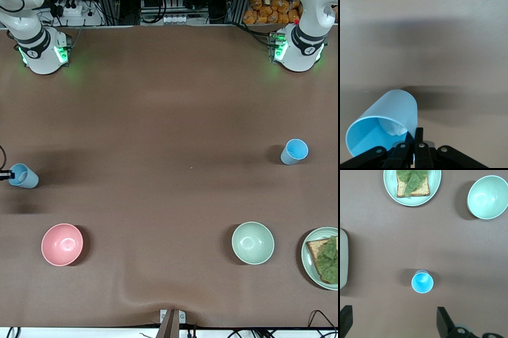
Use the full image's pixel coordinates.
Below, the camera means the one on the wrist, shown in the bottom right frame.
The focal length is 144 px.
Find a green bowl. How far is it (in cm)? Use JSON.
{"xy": [489, 196], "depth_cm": 49.9}
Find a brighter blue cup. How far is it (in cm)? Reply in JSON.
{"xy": [422, 282], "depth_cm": 57.2}
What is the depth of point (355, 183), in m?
0.526
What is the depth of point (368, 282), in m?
0.604
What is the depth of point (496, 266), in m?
0.562
